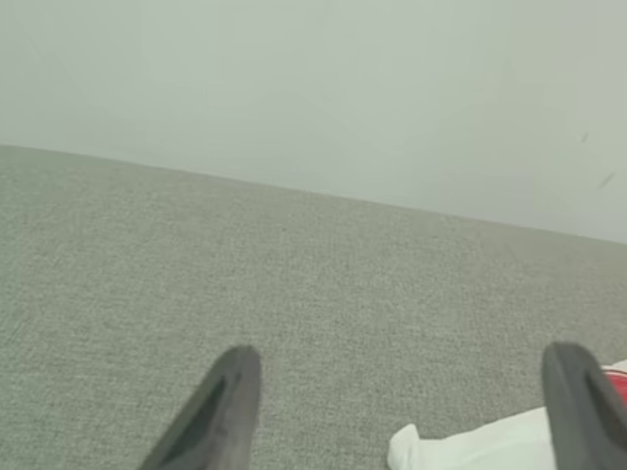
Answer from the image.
- Does pixel [106, 368] appear deeper in the image than pixel [373, 70]? Format: JSON
- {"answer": false}
- how far behind pixel [12, 344], depth-wise, is pixel [536, 299], in millimeters? Format: JSON
- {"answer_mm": 78}
- So how far away from us is pixel [410, 37] in this picture, in millimeters? Format: JSON
- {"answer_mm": 603}
- More than 500 millimetres between the camera and pixel [274, 457]? Format: JSON
- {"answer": false}
- Camera-to-pixel [268, 168] range, in millimeters? Format: JSON
- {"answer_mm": 648}
- Please estimate how far pixel [274, 457] lies from pixel [268, 168]. Report lengths in millimeters. Format: JSON
- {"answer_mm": 435}
- How far off is pixel [373, 70] from pixel [106, 368], in millimeters? Format: JSON
- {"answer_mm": 412}
